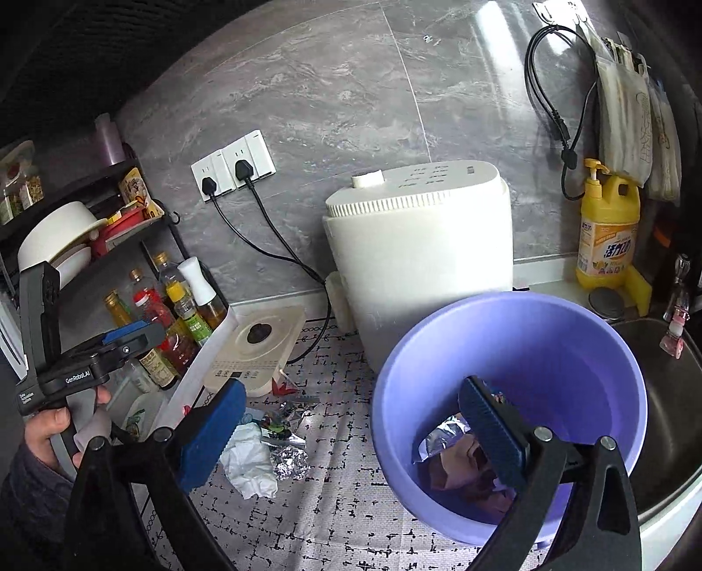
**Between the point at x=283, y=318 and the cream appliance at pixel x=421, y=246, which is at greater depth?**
the point at x=283, y=318

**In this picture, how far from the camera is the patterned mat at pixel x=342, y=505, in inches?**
9.5 in

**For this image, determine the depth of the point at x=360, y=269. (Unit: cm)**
26.5 cm

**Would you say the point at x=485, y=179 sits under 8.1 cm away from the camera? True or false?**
false

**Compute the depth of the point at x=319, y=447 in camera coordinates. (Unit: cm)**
31.5 cm

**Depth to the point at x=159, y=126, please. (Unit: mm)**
378 mm

